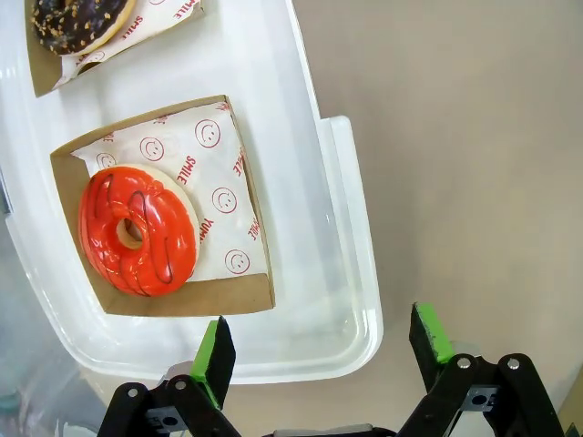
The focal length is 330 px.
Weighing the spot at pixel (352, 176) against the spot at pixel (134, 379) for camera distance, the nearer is the spot at pixel (352, 176).
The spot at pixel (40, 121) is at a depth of 8.3 in.
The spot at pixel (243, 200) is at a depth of 8.4 in.
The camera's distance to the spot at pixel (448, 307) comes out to 9.0 in.
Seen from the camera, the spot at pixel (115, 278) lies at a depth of 8.0 in.
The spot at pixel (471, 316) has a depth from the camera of 9.0 in.
